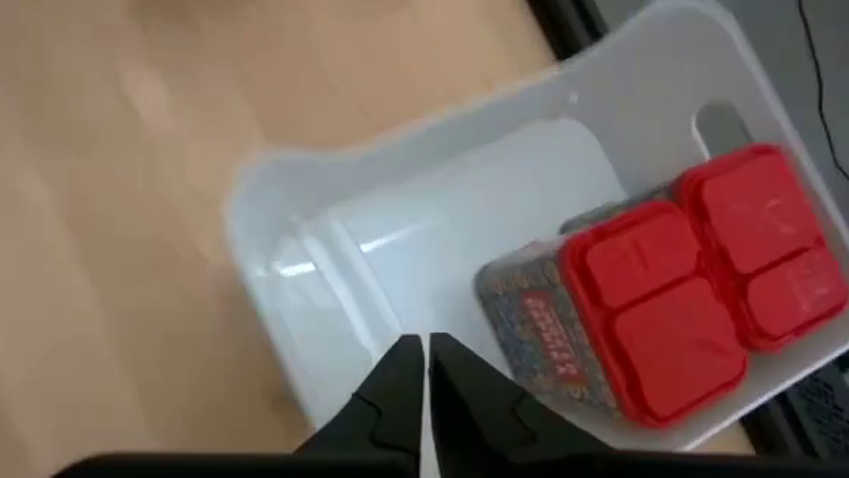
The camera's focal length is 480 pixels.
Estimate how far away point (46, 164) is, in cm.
21.0
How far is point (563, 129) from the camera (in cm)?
24.3
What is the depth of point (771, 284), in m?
0.158
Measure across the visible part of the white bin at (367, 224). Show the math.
True span: about 21.8 cm
Opposite edges: (267, 329), (789, 123)
Span in pixels = sqrt((789 - 267)^2 + (329 - 123)^2) = 561 px
